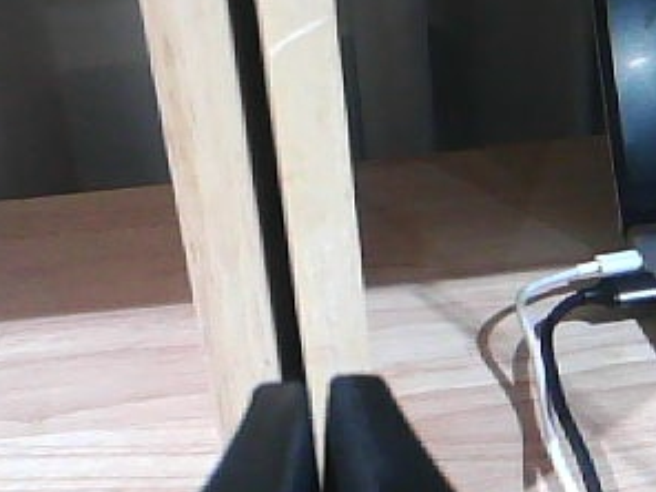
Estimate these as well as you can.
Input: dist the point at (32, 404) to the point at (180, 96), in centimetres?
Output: I get 23.3 centimetres.
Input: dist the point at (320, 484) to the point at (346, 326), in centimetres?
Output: I get 12.1 centimetres.
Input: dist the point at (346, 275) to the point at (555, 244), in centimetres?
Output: I get 28.3 centimetres.
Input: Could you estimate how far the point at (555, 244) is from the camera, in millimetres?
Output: The depth is 486 millimetres.
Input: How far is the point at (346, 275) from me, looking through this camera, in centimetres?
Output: About 21.9 centimetres from the camera.
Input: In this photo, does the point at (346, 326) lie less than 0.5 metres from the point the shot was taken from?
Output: Yes.
